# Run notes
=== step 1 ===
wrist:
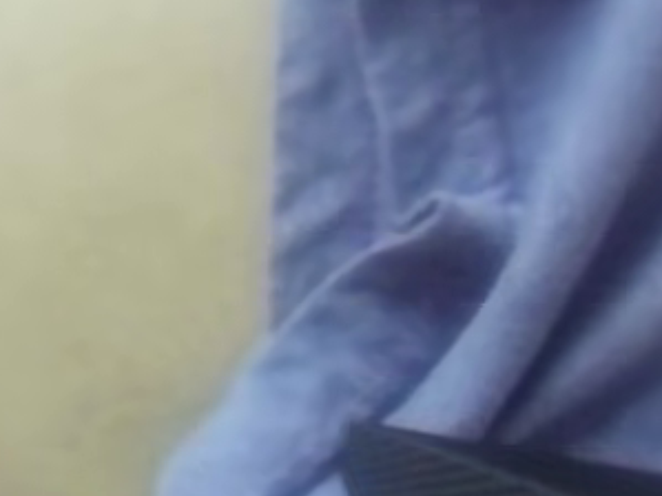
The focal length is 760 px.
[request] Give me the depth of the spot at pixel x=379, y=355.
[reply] Estimated at 11.4cm.
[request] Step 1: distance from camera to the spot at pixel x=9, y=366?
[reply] Somewhere near 12.2cm.
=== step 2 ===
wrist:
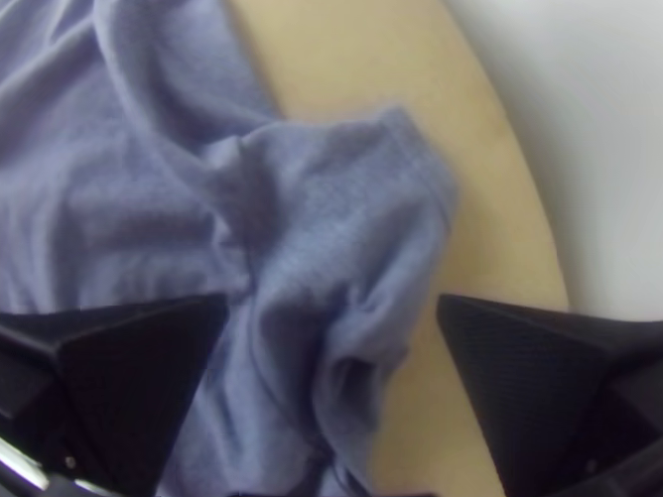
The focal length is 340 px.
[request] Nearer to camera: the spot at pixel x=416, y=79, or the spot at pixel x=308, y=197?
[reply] The spot at pixel x=308, y=197 sits closer.
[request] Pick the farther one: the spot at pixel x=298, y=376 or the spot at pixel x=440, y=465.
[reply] The spot at pixel x=440, y=465, I'd say.
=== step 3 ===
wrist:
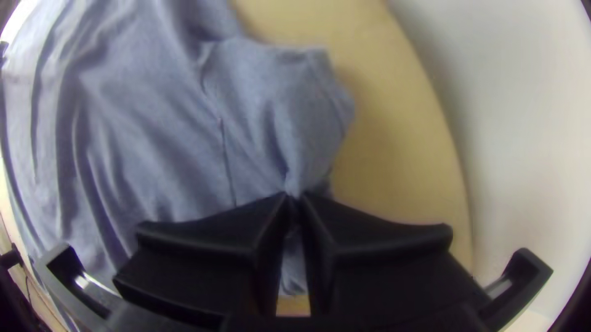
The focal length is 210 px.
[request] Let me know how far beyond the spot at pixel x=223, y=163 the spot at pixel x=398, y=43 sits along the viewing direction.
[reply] Around 5.2cm deeper.
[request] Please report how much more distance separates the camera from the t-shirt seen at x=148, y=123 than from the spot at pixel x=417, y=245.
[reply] Approximately 8.9cm.
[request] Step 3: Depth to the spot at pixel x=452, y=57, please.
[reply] It's roughly 24.7cm from the lens.
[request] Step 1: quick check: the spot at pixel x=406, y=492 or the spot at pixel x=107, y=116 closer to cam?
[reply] Closer: the spot at pixel x=406, y=492
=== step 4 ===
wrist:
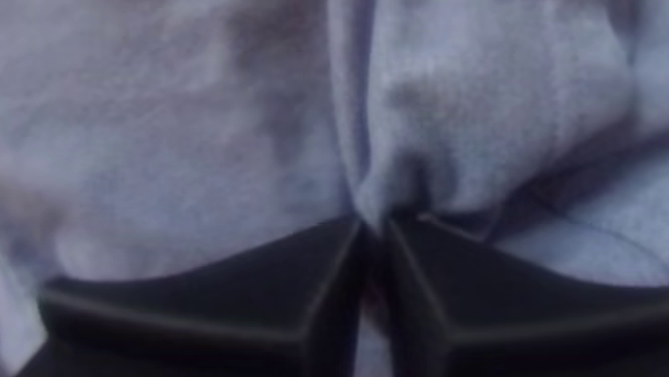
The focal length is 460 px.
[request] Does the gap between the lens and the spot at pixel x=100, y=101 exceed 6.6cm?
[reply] Yes
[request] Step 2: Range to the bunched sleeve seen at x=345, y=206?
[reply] I'd estimate 12.8cm.
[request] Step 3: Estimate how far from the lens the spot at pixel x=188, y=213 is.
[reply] It's about 12.4cm away.
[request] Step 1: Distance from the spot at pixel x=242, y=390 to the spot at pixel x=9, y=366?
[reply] Best guess: 4.2cm.
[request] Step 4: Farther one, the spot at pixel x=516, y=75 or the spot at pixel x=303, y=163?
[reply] The spot at pixel x=303, y=163 is deeper.
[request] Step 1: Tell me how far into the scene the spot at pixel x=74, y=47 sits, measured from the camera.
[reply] Looks like 12.1cm.
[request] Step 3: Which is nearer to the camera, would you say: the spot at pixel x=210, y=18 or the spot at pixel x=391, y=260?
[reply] That would be the spot at pixel x=391, y=260.
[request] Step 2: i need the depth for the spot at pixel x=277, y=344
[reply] Estimated at 11.9cm.
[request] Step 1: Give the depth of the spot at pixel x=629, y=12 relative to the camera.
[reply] The depth is 11.5cm.
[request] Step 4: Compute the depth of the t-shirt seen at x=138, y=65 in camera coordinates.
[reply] About 12.1cm.
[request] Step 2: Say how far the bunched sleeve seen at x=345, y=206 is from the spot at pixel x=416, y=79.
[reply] roughly 10.5cm
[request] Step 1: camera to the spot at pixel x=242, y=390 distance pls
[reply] Estimated at 11.6cm.
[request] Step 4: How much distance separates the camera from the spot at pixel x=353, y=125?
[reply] The camera is 10.6cm from the spot at pixel x=353, y=125.
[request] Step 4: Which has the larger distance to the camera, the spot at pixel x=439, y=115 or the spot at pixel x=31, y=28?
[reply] That would be the spot at pixel x=31, y=28.
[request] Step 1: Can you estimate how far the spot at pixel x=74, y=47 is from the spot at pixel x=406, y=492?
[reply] The distance is about 8.8cm.
